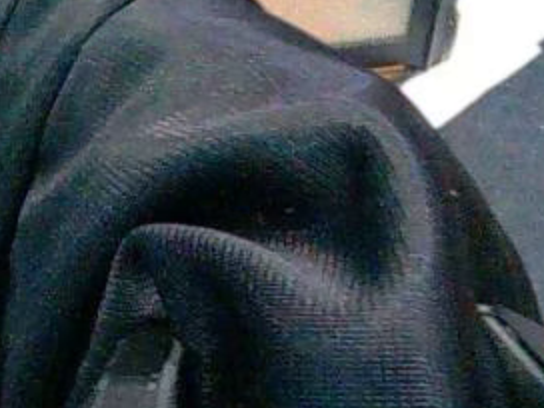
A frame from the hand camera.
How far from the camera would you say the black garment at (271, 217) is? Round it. Roughly 4 in from the viewpoint.
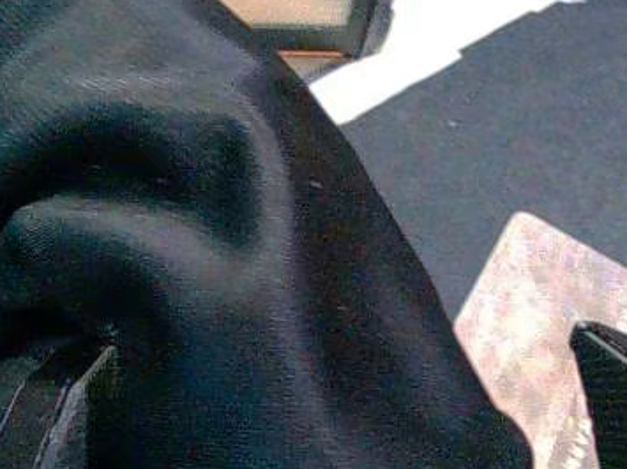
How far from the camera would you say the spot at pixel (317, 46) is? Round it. Roughly 41 in from the viewpoint.
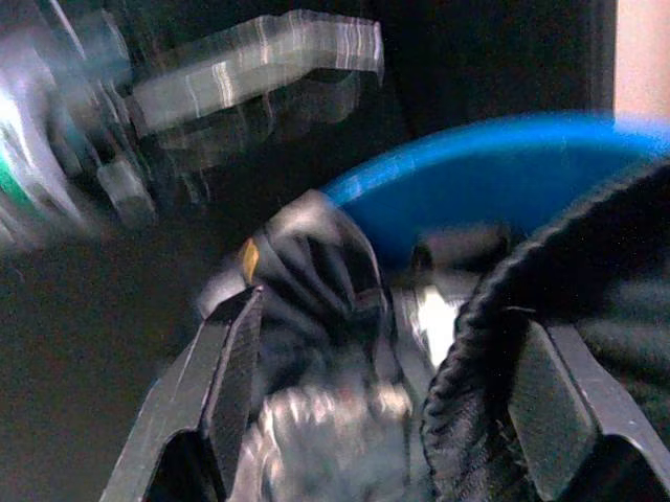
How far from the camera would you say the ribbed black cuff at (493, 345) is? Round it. Roughly 4 in from the viewpoint.
